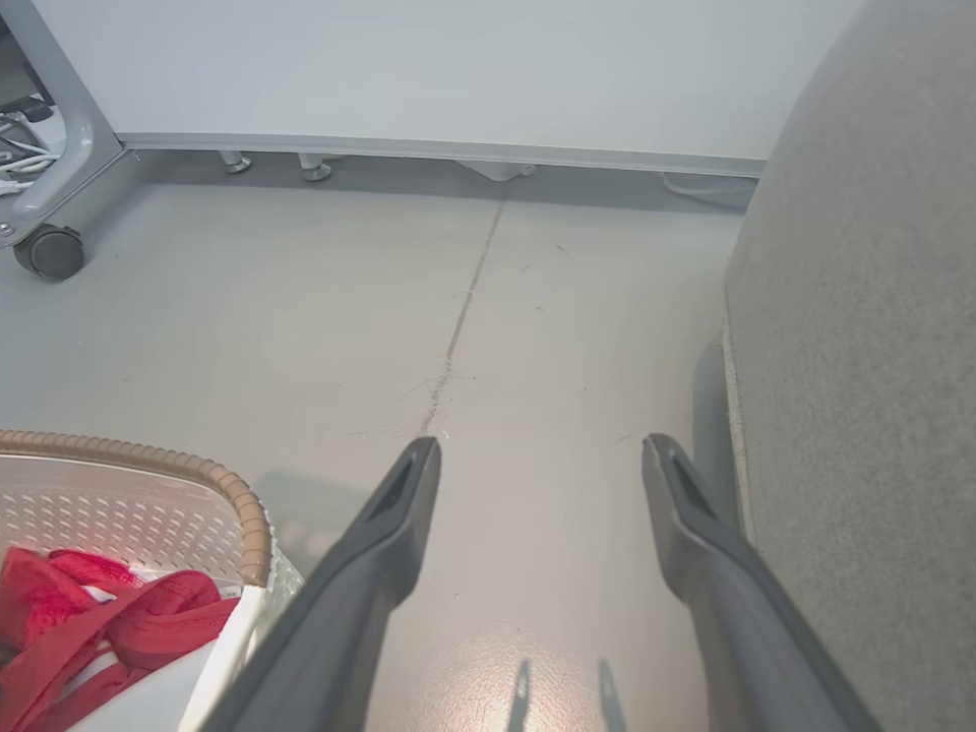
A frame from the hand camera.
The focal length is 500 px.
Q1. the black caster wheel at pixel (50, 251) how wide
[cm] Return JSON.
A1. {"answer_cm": 6.1}

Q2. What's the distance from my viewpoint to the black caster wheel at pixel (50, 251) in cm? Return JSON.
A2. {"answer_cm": 51.6}

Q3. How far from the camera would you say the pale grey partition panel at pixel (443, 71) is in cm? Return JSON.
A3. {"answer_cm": 49.6}

